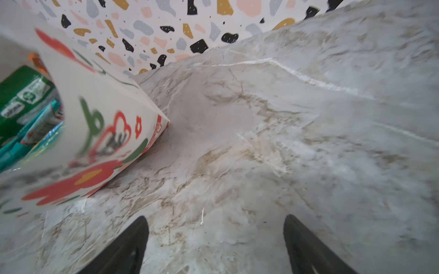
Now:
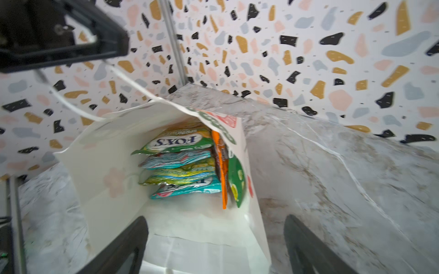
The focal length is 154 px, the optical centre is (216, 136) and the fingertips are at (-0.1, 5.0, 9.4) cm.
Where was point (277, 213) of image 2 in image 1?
[220, 164]
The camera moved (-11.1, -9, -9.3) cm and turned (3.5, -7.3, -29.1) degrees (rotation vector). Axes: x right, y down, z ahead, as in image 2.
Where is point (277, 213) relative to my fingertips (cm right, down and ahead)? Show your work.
Match in image 1: (220, 164)
Lens distortion: small
With the camera's turn undone = (220, 164) rotated by (-3.5, 7.3, 29.1) degrees = (222, 177)
Disparity in x = 222 - 277 = -55 px
Pixels from centre = 222 - 216 = 6 px
Depth = (focal length * move right - pixels from centre * move ahead) / disparity = (154 * (-11.1) - 6 * (-9.3)) / (-55) = (-1709.4 - (-55.8)) / (-55) = -1653.6 / (-55) = 30.1 cm
Right of the camera: about 11.9 cm
Down from the camera: about 14.1 cm
Offset = (right, down, depth) - fingertips = (11.9, 14.1, 30.1) - (-0.1, 5.0, 9.4) = (12.0, 9.1, 20.7) cm
Between the fingers? no
